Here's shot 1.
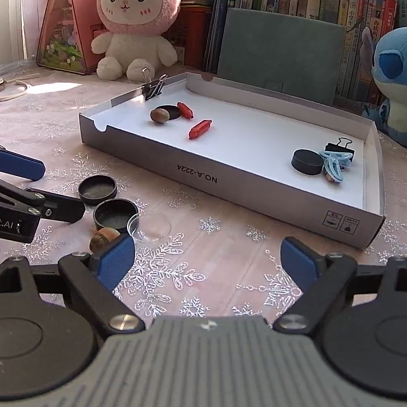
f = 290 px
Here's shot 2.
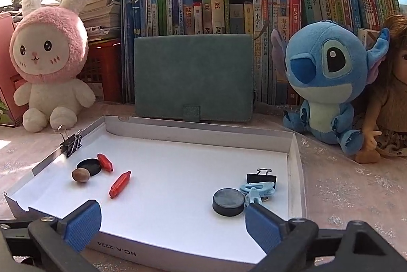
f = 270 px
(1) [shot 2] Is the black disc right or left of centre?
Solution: left
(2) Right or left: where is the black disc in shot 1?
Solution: left
